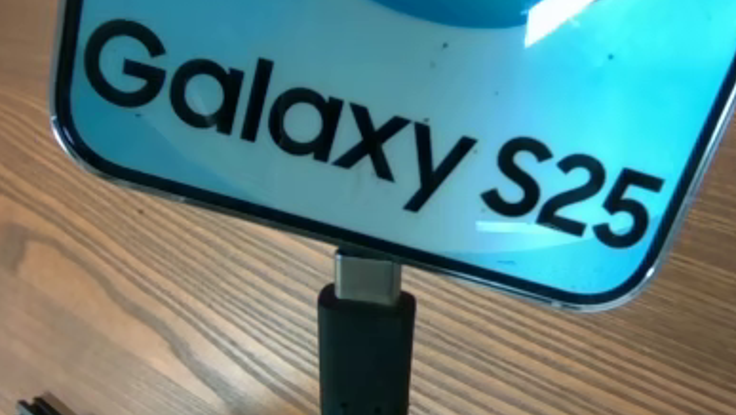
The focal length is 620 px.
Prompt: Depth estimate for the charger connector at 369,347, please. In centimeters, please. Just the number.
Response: 8.1

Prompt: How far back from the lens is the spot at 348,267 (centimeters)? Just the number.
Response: 8.0

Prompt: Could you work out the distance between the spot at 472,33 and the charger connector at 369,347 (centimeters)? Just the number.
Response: 4.1

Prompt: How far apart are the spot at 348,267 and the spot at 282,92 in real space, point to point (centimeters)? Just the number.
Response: 2.4

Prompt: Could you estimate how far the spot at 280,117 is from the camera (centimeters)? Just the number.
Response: 6.9

